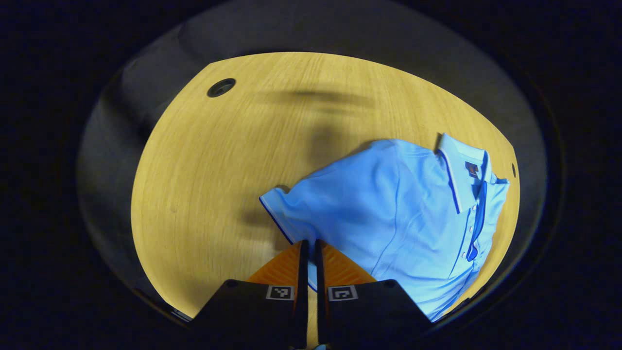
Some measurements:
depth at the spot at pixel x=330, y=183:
15 centimetres
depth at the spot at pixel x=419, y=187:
15 centimetres
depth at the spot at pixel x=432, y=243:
13 centimetres
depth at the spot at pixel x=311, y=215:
14 centimetres
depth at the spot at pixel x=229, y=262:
13 centimetres
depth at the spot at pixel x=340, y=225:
14 centimetres
